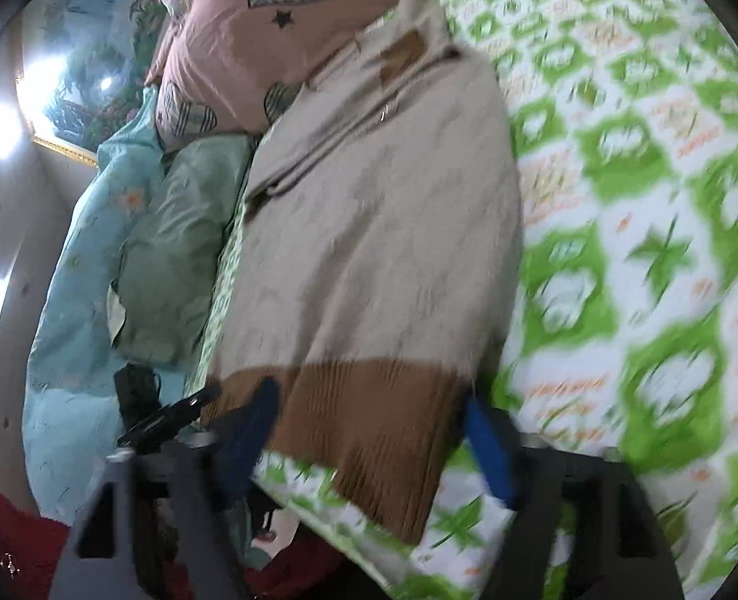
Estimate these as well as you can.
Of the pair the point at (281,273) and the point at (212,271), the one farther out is the point at (212,271).
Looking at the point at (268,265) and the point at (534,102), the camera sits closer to the point at (534,102).
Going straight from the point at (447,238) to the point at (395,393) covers 7.7 centimeters.
